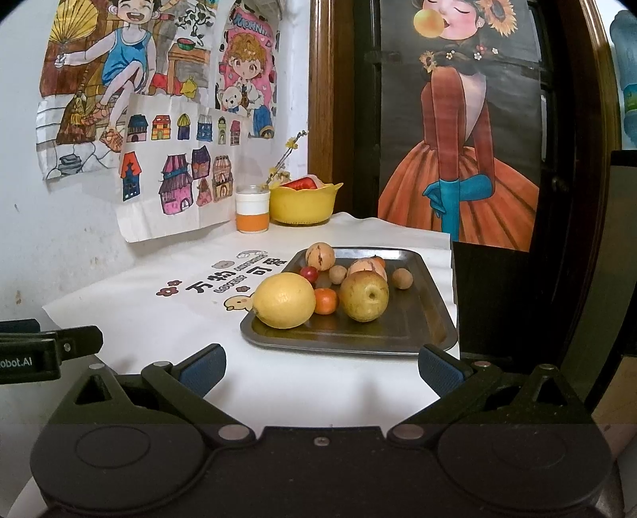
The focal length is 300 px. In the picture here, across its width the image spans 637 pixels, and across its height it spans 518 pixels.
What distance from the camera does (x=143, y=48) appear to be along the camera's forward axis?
324 millimetres

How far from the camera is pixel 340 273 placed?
0.393m

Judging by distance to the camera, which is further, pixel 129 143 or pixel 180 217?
pixel 180 217

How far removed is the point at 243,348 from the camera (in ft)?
0.850

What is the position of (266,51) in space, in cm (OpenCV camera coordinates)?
(-14.9, -60.6, 63.3)

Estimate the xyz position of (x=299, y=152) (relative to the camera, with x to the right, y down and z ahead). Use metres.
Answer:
(-0.067, -0.376, 0.855)

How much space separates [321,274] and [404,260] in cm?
14.5

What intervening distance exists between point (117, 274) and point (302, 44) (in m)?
0.826

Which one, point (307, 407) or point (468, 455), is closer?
point (468, 455)

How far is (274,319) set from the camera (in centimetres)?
27.3

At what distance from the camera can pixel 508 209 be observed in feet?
2.887

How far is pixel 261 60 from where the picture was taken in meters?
0.628

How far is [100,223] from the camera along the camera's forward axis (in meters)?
0.364

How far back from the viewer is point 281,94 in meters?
0.759

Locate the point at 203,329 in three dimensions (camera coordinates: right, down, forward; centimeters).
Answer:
(-12.1, 5.5, 28.6)

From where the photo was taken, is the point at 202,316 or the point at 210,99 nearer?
the point at 202,316

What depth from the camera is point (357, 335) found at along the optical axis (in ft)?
0.929

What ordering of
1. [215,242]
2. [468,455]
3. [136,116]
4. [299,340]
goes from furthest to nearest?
1. [215,242]
2. [136,116]
3. [299,340]
4. [468,455]

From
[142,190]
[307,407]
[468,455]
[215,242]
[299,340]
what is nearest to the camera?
[468,455]

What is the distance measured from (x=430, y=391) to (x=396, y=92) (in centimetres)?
99.6

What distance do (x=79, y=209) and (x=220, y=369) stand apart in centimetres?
39.6

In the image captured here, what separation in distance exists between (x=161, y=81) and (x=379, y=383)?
574 mm

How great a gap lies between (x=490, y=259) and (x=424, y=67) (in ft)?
2.382
